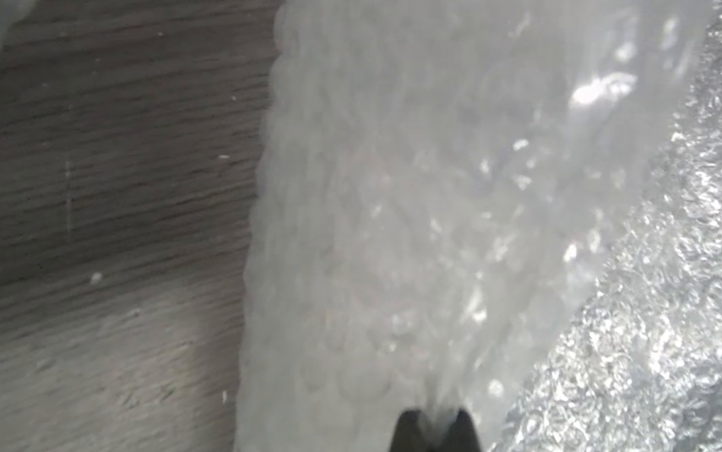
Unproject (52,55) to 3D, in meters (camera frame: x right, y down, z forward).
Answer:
(-0.063, -0.034, 0.121)

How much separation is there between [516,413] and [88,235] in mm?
138

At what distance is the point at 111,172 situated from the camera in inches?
5.16

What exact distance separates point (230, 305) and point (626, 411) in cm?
15.3

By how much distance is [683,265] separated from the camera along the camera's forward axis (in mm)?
204

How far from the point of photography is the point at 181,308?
0.474 feet

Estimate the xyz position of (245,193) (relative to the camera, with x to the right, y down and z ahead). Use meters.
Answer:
(-0.027, -0.009, 0.143)

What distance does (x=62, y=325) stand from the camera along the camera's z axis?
0.444ft

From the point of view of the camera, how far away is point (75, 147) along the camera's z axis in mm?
127

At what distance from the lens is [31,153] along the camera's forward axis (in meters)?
0.124

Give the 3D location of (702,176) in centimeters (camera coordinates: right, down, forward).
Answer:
(12.4, -1.6, 19.3)

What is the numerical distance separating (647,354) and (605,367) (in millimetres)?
21

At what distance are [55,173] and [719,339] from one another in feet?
0.772

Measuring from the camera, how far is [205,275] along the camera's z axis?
14.5 cm

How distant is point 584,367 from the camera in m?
0.200

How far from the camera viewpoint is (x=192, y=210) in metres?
0.140

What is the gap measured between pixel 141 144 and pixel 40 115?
0.020 metres

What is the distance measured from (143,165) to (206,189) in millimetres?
15
